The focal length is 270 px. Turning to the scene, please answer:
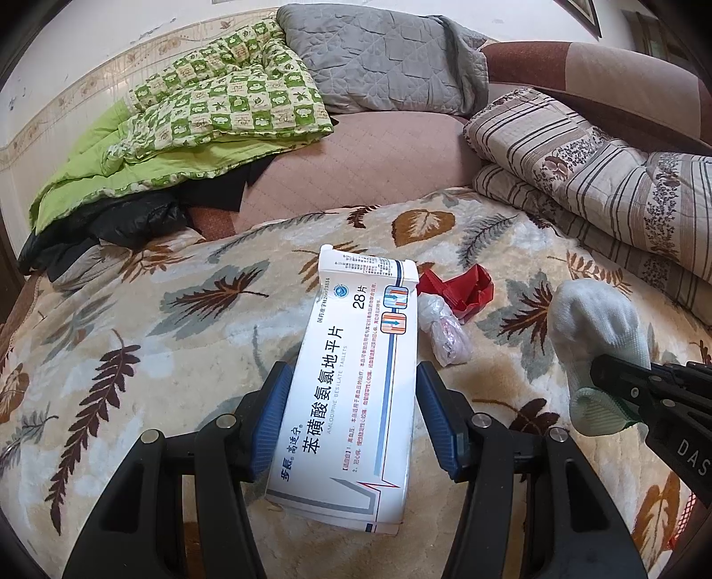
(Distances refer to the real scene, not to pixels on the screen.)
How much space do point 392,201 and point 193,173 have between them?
1.350 ft

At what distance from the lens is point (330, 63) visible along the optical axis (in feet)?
1.477

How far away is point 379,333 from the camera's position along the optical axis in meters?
0.118

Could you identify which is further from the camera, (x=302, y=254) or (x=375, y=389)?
(x=302, y=254)

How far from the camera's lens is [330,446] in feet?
0.288

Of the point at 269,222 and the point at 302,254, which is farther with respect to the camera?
the point at 269,222

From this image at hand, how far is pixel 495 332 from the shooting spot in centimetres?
23.7

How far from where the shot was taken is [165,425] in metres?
0.159

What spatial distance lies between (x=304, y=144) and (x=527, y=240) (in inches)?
17.34

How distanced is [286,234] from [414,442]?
1.179 ft

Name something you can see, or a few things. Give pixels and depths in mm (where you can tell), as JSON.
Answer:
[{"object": "leaf blanket", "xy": [178, 356], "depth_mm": 216}, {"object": "striped quilt", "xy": [579, 169]}, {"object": "crumpled plastic wrapper", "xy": [443, 332], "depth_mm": 201}, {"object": "checked quilt", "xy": [232, 103], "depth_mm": 377}, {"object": "quilted cover", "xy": [383, 58]}, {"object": "sock", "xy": [592, 339]}]

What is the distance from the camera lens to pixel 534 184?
1.459 feet

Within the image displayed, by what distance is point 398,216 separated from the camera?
0.461 m

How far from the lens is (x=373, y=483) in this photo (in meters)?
0.079

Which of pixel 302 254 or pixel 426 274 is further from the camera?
pixel 302 254

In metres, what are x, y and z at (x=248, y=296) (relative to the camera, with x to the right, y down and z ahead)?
(-0.119, 0.000, 0.289)

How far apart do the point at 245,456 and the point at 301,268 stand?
0.280 meters

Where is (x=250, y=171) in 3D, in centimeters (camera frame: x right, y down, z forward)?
(-19.5, -23.3, 44.9)
